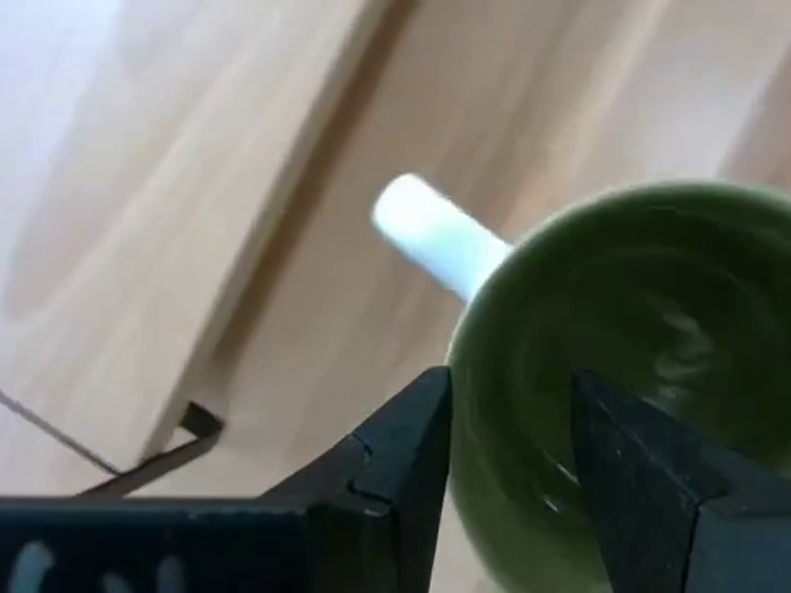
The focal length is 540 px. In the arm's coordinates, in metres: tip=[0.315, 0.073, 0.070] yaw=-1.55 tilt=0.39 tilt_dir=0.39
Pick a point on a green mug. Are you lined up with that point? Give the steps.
Green mug: at (689, 287)
Where the gripper would land: (522, 381)
Error right in the picture ~ 0.041 m
Error up in the picture ~ 0.023 m
Picture right, in the arm's axes = (cos(yaw), sin(yaw)) = (cos(-1.55), sin(-1.55)) = (0.021, -1.000)
Picture up, in the arm's axes = (-sin(yaw), cos(yaw)) = (1.000, 0.021)
Move = error right * picture right + error up * picture up = 0.041 * (0.021, -1.000) + 0.023 * (1.000, 0.021) = (0.024, -0.041) m
Target = tip + move = (0.315, 0.073) + (0.024, -0.041) = (0.339, 0.032) m
Distance to move = sqrt(0.024**2 + (-0.041)**2) = 0.048 m
Lined up (within 0.02 m)? 0.048 >= 0.02, so no
